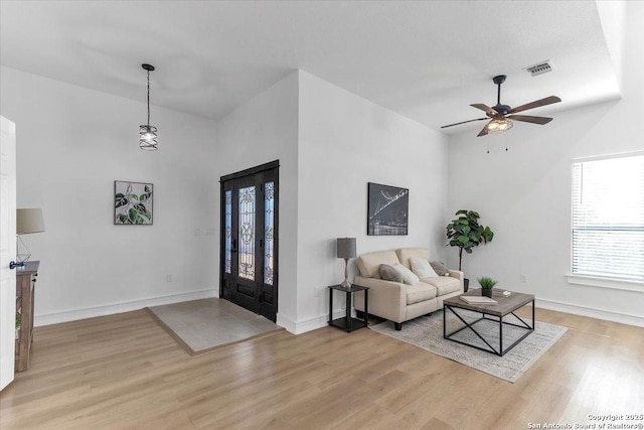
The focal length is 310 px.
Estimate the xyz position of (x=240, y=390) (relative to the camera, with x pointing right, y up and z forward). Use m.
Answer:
(-0.66, -1.43, 2.50)

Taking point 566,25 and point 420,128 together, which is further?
point 420,128

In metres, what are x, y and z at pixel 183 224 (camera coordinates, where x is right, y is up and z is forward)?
(-2.39, -0.16, 5.27)

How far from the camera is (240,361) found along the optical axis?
3.02 m

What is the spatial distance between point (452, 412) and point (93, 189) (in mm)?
5103

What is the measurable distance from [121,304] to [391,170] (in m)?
4.71

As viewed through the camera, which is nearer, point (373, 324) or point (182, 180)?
point (373, 324)

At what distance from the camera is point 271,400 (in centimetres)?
236

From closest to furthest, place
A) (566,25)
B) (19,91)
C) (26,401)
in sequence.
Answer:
(26,401) → (566,25) → (19,91)

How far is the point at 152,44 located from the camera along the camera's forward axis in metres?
3.27

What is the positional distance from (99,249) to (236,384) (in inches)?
128

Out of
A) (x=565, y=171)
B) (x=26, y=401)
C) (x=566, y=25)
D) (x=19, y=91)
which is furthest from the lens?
(x=565, y=171)

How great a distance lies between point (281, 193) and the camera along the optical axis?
13.4 ft

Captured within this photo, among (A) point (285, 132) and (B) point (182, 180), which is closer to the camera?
(A) point (285, 132)

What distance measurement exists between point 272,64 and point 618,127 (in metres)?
5.07

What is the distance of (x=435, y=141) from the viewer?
6.12 metres

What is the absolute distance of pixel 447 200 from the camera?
646cm

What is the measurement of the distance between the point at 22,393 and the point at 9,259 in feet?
3.54

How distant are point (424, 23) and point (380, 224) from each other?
110 inches

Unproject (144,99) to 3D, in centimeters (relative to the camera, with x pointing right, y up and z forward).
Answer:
(-274, 178, 470)

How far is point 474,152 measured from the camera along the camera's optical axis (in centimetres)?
607

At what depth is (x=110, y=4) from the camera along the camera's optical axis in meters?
2.66

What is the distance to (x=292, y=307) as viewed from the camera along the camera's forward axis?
383 centimetres
